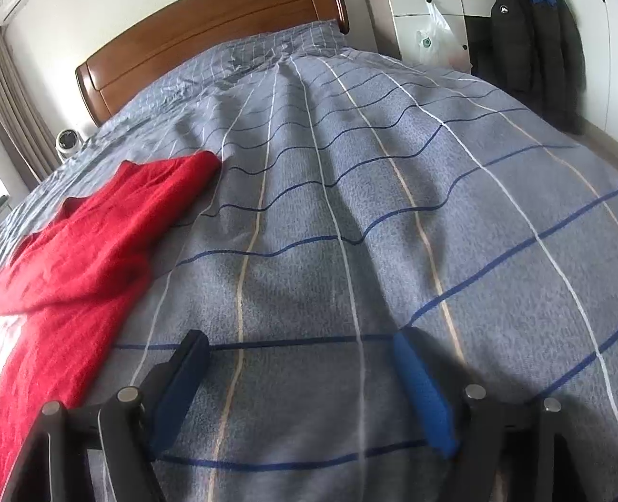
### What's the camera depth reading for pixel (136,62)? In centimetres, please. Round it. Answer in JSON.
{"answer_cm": 134}

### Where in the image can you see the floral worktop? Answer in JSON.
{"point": null}

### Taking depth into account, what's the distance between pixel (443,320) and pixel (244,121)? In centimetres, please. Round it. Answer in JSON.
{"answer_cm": 33}

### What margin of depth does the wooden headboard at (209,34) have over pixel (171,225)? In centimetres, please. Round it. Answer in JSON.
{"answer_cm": 110}

